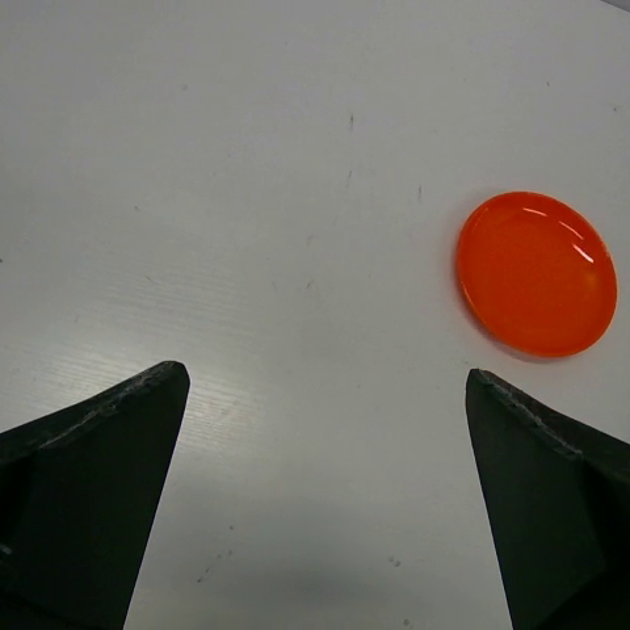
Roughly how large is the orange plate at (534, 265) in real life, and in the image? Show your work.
Real size ≈ 15.2 cm
Edge pixels: (474, 212), (599, 337)
Size in the image = √((599 - 474)² + (337 - 212)²) = 177 px
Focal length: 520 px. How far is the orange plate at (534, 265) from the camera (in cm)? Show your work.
Depth = focal length × real size / size in the image = 520 × 15.2 / 177 = 44.7 cm
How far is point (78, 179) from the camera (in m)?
0.37
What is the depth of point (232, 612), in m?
0.33
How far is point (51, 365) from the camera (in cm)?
33.8
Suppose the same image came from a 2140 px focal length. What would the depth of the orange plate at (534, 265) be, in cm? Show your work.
Depth = focal length × real size / size in the image = 2140 × 15.2 / 177 = 183.8 cm
